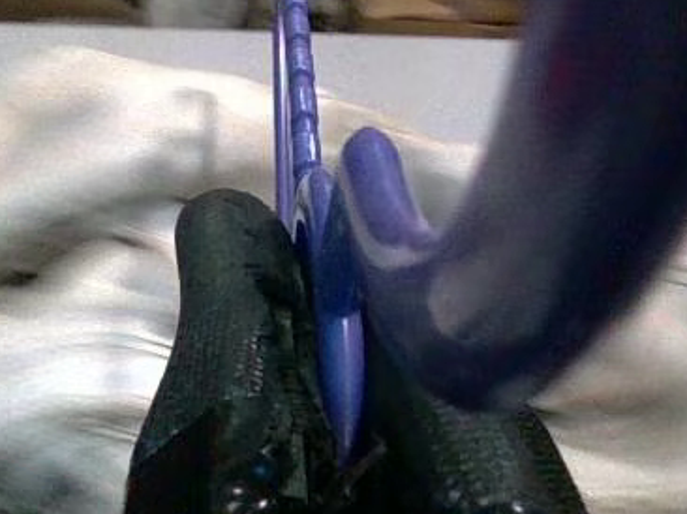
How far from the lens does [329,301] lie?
0.078m

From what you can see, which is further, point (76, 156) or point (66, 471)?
point (76, 156)

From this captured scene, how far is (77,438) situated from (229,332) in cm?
13.6

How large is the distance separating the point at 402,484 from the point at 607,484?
8.32 inches

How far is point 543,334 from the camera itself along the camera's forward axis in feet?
0.235

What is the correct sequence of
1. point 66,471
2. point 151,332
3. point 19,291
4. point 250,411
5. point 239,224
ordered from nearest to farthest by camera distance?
1. point 250,411
2. point 239,224
3. point 66,471
4. point 151,332
5. point 19,291

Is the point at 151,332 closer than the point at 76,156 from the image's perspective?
Yes

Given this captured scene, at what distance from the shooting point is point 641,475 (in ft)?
0.855

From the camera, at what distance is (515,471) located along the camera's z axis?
0.068 m

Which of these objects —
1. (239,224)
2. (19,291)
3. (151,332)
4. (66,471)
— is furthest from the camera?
(19,291)

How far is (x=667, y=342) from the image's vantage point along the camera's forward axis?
27.0 centimetres

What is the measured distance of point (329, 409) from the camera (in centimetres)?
7.3

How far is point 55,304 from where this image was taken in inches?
8.84

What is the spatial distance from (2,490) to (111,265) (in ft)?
0.287

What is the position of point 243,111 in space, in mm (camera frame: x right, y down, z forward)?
(-40, -57, 296)

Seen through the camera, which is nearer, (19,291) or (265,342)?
(265,342)

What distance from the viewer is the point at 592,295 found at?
0.072 meters

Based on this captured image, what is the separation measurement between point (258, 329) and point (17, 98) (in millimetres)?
395

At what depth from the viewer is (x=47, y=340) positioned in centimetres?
20.8

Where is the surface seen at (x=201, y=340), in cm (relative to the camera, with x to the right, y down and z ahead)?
(-1.3, 0.8, 6.9)

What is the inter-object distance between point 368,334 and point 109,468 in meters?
0.131

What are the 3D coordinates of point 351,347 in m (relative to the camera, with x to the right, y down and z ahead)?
(0.001, 0.009, 0.076)
